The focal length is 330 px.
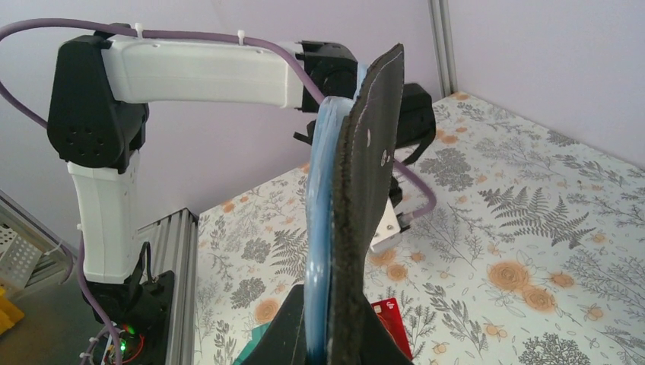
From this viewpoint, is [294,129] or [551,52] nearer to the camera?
[551,52]

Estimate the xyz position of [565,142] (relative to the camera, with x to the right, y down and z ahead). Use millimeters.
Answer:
(414, -73, 553)

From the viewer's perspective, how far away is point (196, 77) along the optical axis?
0.310m

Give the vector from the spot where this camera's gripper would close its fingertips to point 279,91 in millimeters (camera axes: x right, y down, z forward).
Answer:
(-46, -127, 228)

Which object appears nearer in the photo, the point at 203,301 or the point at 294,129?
the point at 203,301

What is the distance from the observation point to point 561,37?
19.49 inches

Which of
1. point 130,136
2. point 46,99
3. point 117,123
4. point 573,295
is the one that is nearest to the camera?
point 117,123

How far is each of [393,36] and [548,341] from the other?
0.643m

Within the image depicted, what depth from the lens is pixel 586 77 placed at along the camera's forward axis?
1.602 feet

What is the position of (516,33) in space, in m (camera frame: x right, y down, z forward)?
(0.341, -0.268, 0.572)

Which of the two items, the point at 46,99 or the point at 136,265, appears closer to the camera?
the point at 136,265

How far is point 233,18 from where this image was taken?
2.059 feet

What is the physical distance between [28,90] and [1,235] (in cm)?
42.6

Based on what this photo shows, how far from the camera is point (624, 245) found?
0.391m

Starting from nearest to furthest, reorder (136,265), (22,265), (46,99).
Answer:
(136,265)
(46,99)
(22,265)

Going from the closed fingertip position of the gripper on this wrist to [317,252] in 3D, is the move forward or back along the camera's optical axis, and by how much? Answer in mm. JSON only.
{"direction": "back", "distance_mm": 21}

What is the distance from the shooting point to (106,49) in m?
0.286

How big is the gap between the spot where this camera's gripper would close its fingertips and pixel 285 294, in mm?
439

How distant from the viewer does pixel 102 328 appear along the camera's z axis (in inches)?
22.84

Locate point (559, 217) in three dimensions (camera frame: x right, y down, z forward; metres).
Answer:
(0.327, 0.044, 0.449)

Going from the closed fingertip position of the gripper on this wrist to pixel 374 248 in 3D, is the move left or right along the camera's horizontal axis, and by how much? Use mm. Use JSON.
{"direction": "right", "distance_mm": 59}

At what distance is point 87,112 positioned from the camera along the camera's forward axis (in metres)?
0.301

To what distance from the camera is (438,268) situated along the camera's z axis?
0.453 meters

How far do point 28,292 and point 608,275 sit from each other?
1.092m

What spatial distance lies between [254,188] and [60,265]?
0.517 metres

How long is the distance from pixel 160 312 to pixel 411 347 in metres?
0.407

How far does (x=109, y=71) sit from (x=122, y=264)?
0.264 m
